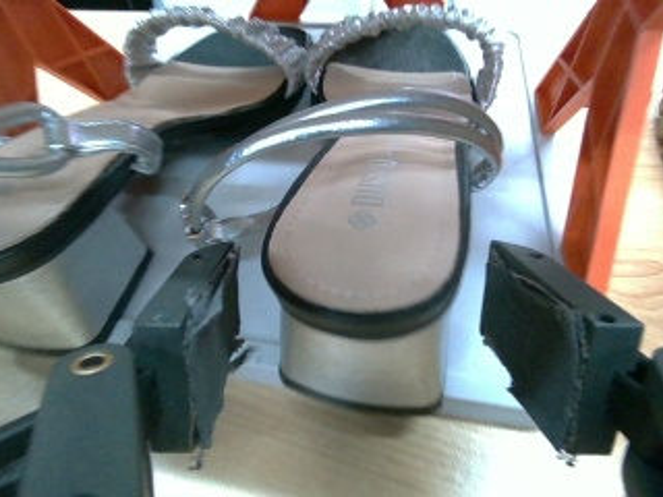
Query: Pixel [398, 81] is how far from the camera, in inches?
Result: Looks like 9.1 in.
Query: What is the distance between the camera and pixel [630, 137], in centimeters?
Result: It's 13.4 cm away.
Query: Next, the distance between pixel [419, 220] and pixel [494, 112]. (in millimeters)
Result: Approximately 144 mm.
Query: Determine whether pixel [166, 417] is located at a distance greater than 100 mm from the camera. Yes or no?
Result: no
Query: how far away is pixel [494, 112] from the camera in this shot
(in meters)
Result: 0.233 m from the camera.
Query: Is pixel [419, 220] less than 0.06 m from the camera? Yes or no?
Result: no
